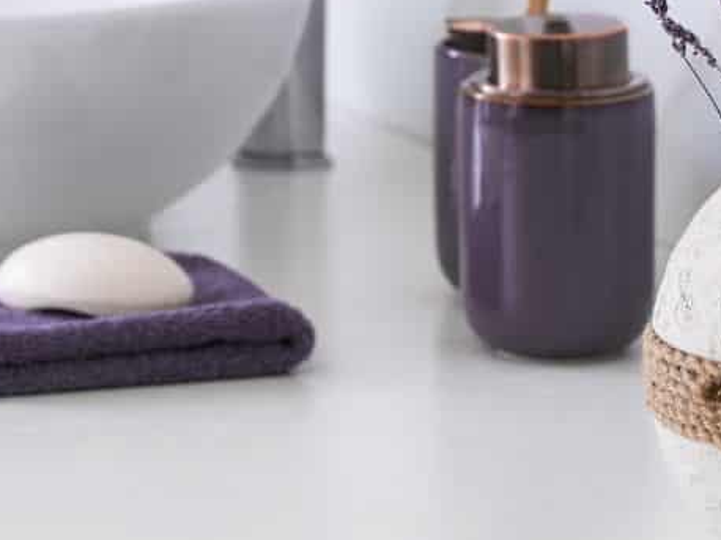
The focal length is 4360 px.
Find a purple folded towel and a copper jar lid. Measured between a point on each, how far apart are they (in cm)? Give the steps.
Purple folded towel: pixel (98, 339), depth ≈ 170.9 cm
Copper jar lid: pixel (561, 59), depth ≈ 172.1 cm
Gap across the image ≈ 21.2 cm
Depth gap = 172.1 - 170.9 = 1.2 cm
Straight-line distance = √(gap across the image² + depth gap²) = √(21.2² + 1.2²) = 21.2 cm
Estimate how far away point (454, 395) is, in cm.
170.6
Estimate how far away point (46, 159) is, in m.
1.81
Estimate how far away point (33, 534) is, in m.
1.56
